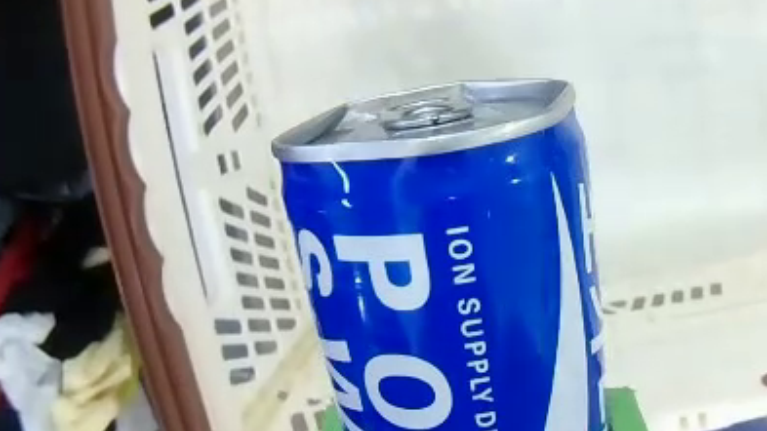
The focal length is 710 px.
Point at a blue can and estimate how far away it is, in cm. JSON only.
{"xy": [440, 197], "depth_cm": 9.5}
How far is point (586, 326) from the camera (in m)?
0.11
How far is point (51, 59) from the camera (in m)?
0.89
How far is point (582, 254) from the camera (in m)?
0.11
